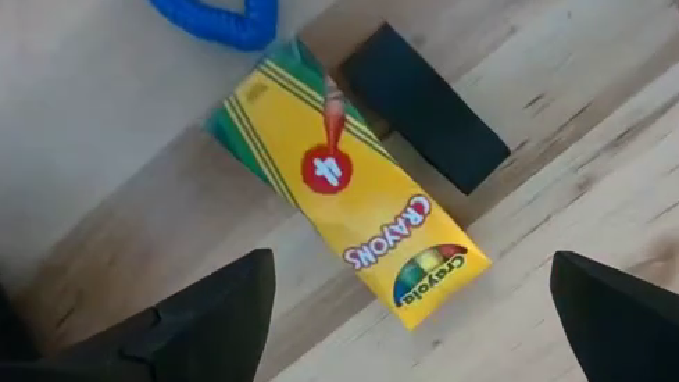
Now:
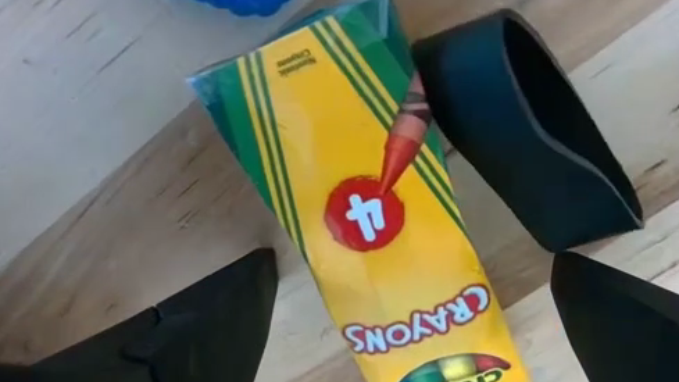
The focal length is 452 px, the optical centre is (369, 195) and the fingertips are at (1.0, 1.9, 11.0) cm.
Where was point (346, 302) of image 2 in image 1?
[337, 234]
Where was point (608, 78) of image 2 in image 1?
[480, 85]
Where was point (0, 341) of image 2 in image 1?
[62, 288]
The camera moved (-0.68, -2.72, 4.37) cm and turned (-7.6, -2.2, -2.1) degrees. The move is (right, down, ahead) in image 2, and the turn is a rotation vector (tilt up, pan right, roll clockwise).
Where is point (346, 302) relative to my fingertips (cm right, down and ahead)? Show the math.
Match in image 1: (337, 234)
Lens distortion: small
Without the rotation = (337, 234) rotated by (7.6, 2.2, 2.1) degrees = (354, 173)
Shift in y = 173 − 302 = -129 px
Pixels from centre = 173 − 195 = -22 px
Depth = (focal length × move down − pixels from centre × move ahead) ÷ shift = (452 × (-2.72) − (-22) × 4.37) ÷ (-129) = (-1229.44 − (-96.14)) ÷ (-129) = -1133.3 ÷ (-129) = 8.8 cm
Right of the camera = (x − centre x) × depth ÷ focal length = (346 − 369) × 8.8 ÷ 452 = -0.4 cm
Down from the camera = (y − centre y) × depth ÷ focal length = (302 − 195) × 8.8 ÷ 452 = 2.1 cm
Offset = (right, down, depth) − fingertips = (-0.4, 2.1, 8.8) − (1.0, 1.9, 11.0) = (-1.4, 0.2, -2.2) cm
Between the fingers? yes
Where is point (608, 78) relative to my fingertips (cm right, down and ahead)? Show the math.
Match in image 1: (480, 85)
Lens distortion: small
Without the rotation = (480, 85) rotated by (7.6, 2.2, 2.1) degrees = (509, 22)
Shift in x = 509 − 608 = -99 px
Pixels from centre = 509 − 369 = 140 px
Depth = (focal length × move right − pixels from centre × move ahead) ÷ shift = (452 × (-0.68) − 140 × 4.37) ÷ (-99) = (-307.36 − 611.8) ÷ (-99) = -919.16 ÷ (-99) = 9.3 cm
Right of the camera = (x − centre x) × depth ÷ focal length = (608 − 369) × 9.3 ÷ 452 = 4.9 cm
Down from the camera = (y − centre y) × depth ÷ focal length = (78 − 195) × 9.3 ÷ 452 = -2.4 cm
Offset = (right, down, depth) − fingertips = (4.9, -2.4, 9.3) − (1.0, 1.9, 11.0) = (3.9, -4.3, -1.7) cm
Between the fingers? no
